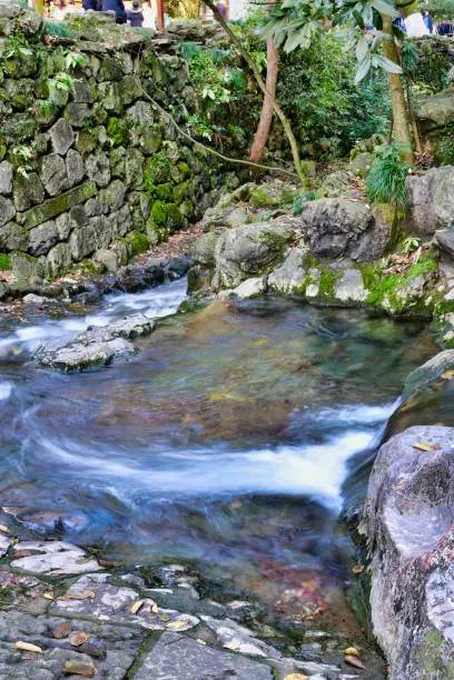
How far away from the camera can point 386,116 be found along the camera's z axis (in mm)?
15781

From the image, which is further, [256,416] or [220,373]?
[220,373]

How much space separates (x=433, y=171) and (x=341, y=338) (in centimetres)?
264

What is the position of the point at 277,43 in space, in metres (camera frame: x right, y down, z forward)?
(0.33, -1.94, 4.07)

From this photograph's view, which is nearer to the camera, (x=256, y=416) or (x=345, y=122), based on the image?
(x=256, y=416)

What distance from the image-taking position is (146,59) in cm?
1227

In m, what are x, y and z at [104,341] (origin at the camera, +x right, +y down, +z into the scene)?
(-1.51, 0.02, 7.64)

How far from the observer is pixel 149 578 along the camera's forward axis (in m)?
3.50

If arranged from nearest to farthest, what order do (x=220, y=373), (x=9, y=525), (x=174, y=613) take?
(x=174, y=613), (x=9, y=525), (x=220, y=373)

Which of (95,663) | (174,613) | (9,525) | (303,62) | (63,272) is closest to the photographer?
(95,663)

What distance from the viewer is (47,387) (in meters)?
6.74

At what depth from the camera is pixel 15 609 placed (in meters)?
2.91

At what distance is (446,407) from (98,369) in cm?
412

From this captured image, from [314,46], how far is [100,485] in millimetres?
13380

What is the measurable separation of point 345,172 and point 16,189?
542 centimetres

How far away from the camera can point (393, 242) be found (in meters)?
8.42

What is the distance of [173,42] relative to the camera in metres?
13.7

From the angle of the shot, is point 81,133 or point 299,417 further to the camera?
point 81,133

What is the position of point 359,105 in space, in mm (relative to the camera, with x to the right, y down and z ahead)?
(3448, -6103, 16125)

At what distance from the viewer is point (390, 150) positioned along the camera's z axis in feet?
27.6

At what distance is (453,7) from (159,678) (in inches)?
474

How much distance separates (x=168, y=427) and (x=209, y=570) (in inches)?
80.1

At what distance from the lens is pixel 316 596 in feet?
11.2
